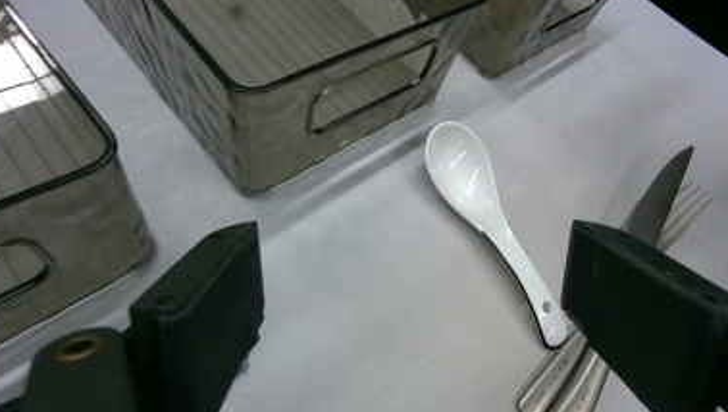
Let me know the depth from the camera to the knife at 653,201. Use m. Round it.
~0.25 m
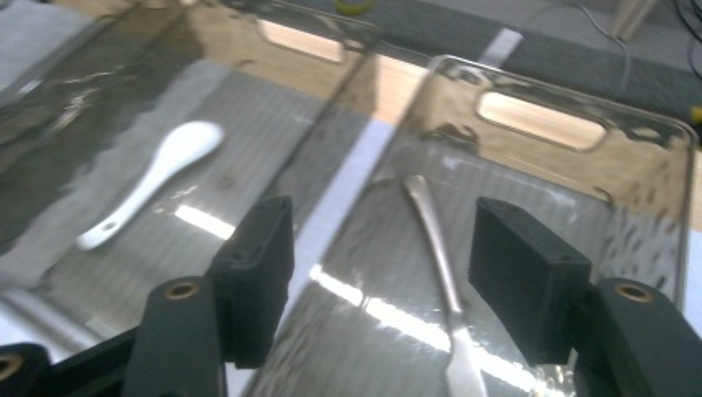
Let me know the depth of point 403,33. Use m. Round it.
~1.31 m
